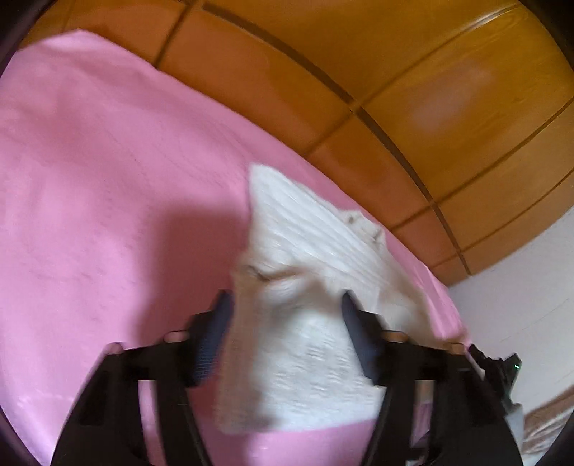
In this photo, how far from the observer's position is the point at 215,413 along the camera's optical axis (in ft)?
0.363

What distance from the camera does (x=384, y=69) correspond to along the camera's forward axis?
29.3cm

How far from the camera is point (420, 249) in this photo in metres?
0.711

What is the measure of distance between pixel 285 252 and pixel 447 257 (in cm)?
85.5

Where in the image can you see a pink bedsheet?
(90,161)

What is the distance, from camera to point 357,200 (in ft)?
1.857

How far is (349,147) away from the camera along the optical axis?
0.447 metres

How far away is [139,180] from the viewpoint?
161mm

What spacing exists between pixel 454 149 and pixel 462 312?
0.894 meters

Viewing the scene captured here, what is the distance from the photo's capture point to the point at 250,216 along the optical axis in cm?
23.3

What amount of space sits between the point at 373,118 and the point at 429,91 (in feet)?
0.492

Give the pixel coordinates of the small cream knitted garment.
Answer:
[305, 287]

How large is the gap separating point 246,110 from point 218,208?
283 mm

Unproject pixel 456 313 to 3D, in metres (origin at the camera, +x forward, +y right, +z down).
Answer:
(0.723, 0.771, 0.336)

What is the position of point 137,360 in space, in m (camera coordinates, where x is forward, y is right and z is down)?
(0.061, -0.057, 0.046)

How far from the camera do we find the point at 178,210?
17.6cm

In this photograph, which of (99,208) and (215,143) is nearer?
(99,208)

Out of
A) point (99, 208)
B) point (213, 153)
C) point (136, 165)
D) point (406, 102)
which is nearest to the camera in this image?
point (99, 208)

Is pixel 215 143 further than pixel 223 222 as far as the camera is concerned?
Yes
